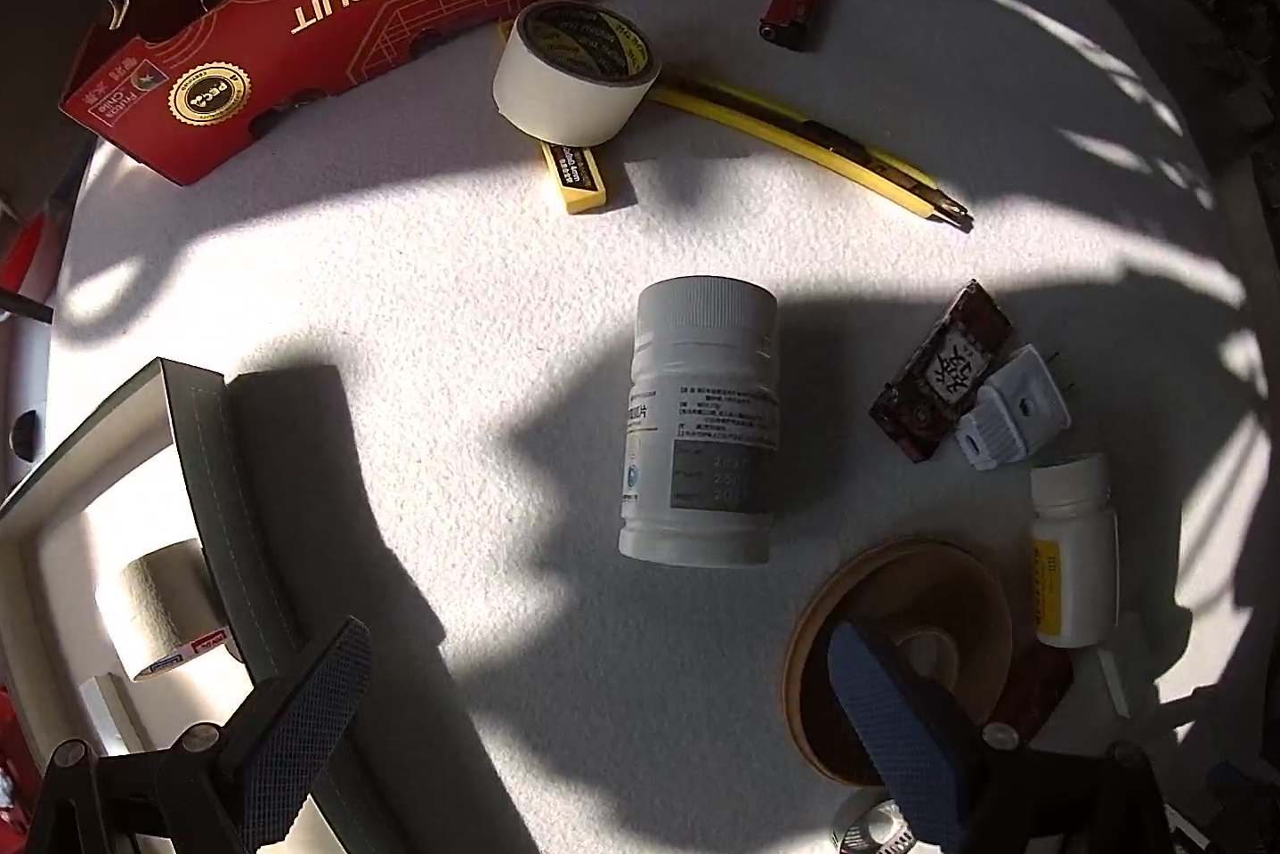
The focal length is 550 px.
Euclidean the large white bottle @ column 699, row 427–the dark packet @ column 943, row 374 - 9.2 centimetres
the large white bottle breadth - 3.8 centimetres
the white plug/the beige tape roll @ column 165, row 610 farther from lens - the white plug
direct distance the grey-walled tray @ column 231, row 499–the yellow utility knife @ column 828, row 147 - 23.4 centimetres
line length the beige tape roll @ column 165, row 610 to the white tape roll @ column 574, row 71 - 19.1 centimetres
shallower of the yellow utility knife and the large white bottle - the large white bottle
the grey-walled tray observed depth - 15.0 centimetres
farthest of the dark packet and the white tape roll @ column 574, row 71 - the dark packet
